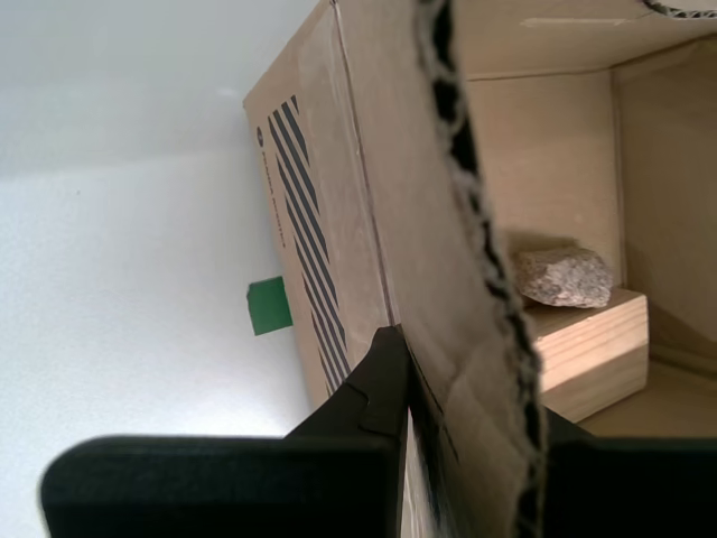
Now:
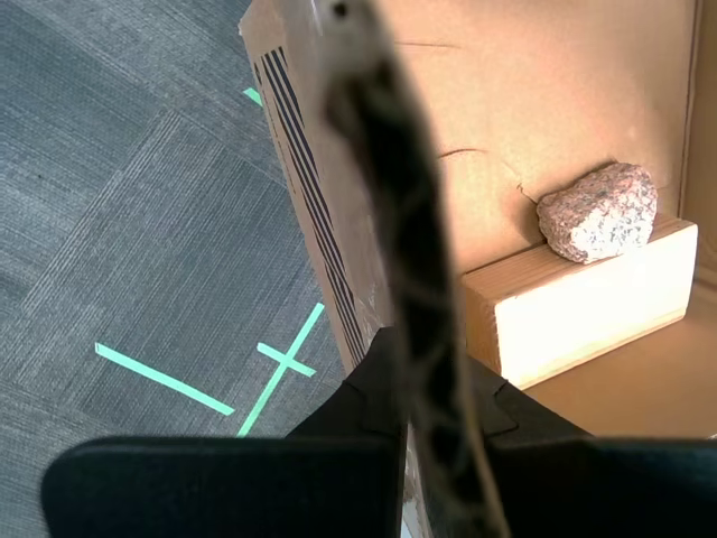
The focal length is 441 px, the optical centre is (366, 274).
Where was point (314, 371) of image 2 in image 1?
hidden
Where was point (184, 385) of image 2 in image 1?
hidden
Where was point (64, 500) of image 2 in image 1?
on the gripper
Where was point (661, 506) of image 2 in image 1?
on the gripper
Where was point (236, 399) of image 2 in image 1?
hidden
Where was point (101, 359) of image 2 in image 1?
hidden
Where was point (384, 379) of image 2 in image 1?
on the gripper
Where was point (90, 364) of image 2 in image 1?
hidden
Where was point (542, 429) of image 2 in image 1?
on the gripper
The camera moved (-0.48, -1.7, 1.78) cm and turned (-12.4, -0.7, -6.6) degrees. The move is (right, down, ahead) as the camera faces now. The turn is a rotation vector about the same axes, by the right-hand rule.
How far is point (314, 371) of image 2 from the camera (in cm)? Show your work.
Same point in image 1: hidden, so can't triangulate
Depth ≈ 30.1 cm
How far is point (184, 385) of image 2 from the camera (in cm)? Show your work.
Same point in image 1: hidden, so can't triangulate
Depth ≈ 27.0 cm
